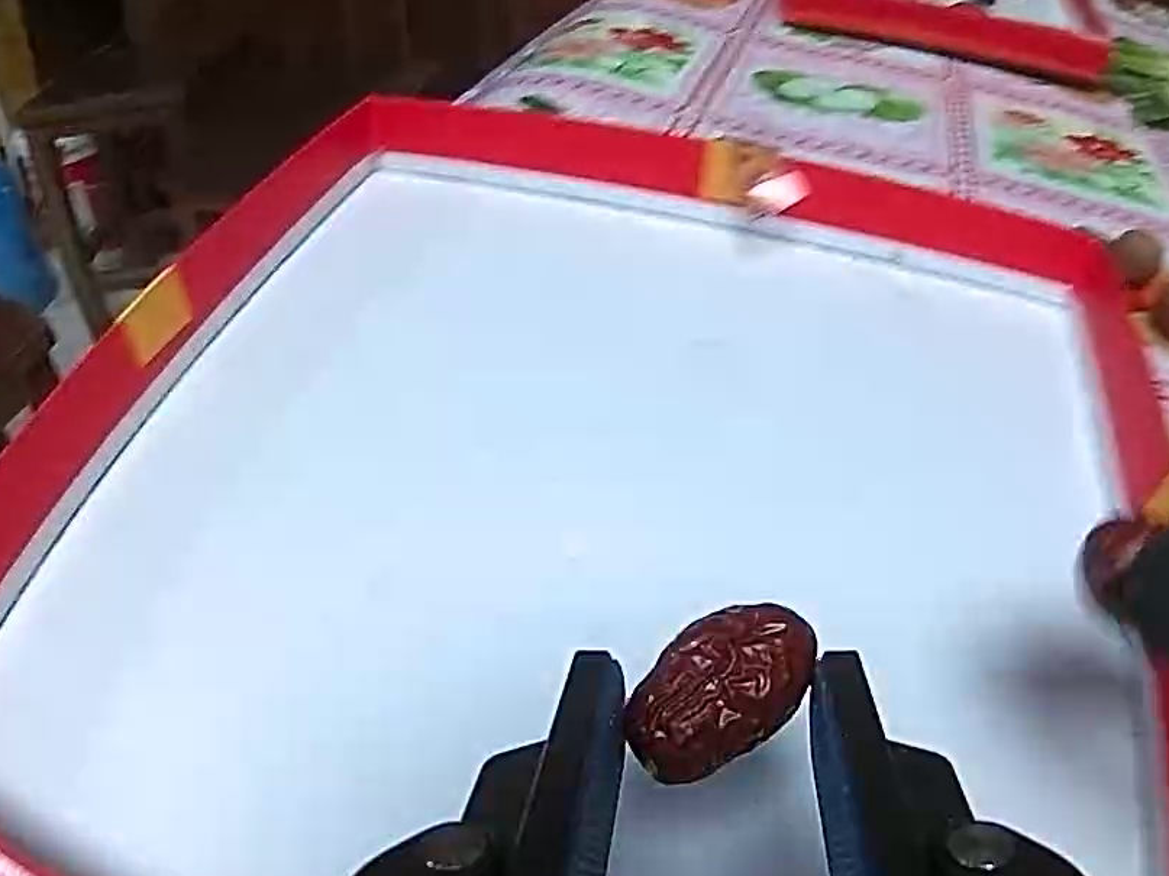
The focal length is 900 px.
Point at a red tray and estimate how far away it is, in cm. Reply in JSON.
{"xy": [1052, 49], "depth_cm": 45.7}
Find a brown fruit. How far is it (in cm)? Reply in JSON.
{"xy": [729, 678], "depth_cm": 11.6}
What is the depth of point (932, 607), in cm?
19.1
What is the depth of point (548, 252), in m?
0.27
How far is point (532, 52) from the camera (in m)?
0.42
